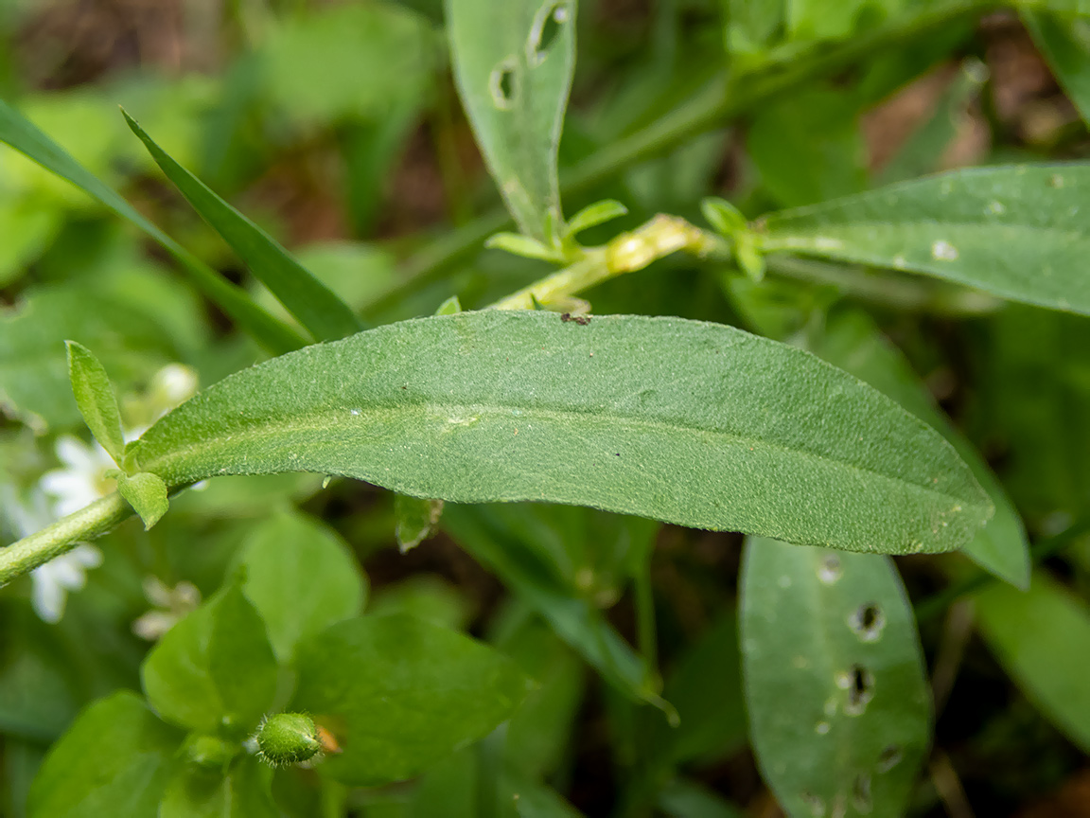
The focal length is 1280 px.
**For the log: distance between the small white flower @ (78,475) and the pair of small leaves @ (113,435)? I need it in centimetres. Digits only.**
3.2

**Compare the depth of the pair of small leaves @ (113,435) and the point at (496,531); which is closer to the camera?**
pair of small leaves @ (113,435)

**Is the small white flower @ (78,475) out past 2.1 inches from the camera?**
yes

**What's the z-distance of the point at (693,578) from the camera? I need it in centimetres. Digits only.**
14.1

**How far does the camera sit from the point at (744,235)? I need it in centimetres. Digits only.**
10.1

